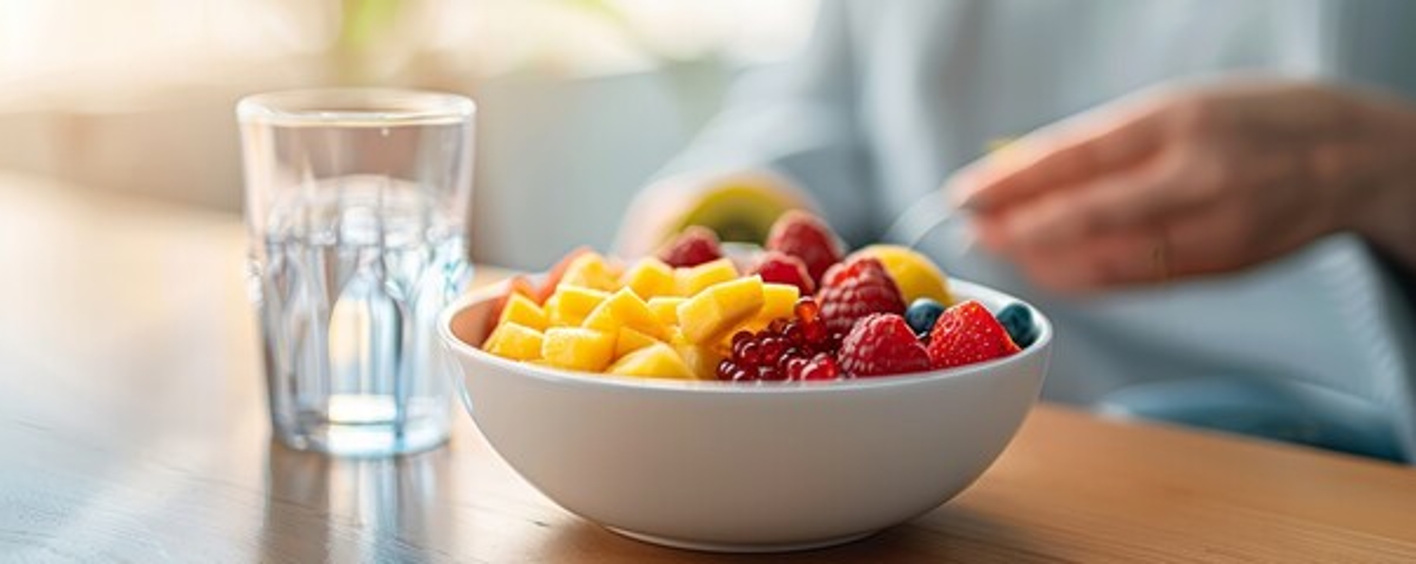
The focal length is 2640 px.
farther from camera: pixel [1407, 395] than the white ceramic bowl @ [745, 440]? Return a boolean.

True

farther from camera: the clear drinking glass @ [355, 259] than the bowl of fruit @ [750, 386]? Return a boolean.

True

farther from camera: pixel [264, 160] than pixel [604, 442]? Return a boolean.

True

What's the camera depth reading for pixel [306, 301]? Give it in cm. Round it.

About 82cm.

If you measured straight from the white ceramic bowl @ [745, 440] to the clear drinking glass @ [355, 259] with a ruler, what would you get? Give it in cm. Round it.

Looks like 21cm.

